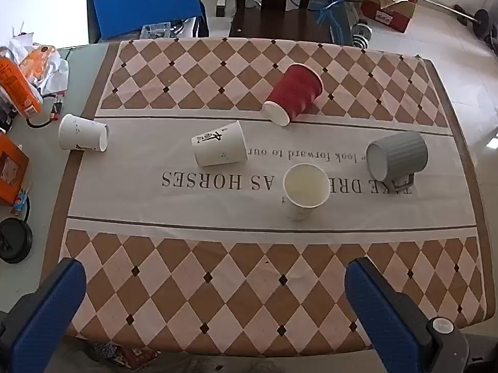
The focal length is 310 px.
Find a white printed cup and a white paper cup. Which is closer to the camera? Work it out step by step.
White printed cup: at (307, 187), depth ≈ 47.7 cm
White paper cup: at (222, 145), depth ≈ 53.5 cm
Depths: 47.7 < 53.5
Answer: white printed cup
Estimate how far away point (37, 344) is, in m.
0.07
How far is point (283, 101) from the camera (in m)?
0.57
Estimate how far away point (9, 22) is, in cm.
65.1
